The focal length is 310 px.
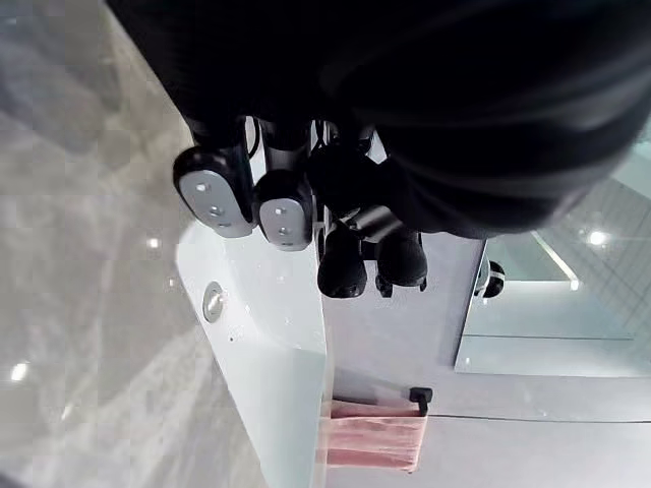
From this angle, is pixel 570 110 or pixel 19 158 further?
pixel 19 158

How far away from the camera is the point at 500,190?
5.1 cm

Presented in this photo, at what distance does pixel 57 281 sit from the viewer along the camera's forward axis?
8.6cm

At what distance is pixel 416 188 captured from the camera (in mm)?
63

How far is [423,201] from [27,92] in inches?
4.23

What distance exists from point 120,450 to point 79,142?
0.099 m

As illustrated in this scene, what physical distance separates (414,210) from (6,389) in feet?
0.356

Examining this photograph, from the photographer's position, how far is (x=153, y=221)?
5.89 inches

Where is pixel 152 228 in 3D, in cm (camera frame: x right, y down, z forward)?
(-9.2, -1.3, 15.5)

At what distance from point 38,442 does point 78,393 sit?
0.015 metres

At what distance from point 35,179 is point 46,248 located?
0.062 ft

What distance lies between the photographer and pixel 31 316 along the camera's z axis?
0.077m

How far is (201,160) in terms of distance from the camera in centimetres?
8.7

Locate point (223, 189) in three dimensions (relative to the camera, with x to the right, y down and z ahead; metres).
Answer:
(-0.035, -0.021, 0.097)

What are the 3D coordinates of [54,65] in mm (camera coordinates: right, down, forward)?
(-80, -54, 86)

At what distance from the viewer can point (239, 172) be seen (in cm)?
9.5

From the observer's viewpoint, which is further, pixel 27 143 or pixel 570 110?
pixel 27 143

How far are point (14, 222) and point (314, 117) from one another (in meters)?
0.078

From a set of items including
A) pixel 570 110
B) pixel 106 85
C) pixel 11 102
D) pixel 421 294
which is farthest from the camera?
pixel 421 294

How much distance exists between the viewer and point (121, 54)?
11.2 centimetres

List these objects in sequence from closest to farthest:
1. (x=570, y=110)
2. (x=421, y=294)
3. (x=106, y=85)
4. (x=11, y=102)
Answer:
(x=570, y=110) → (x=11, y=102) → (x=106, y=85) → (x=421, y=294)

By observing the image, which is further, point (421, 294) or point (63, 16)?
point (421, 294)

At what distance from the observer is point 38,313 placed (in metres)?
0.080
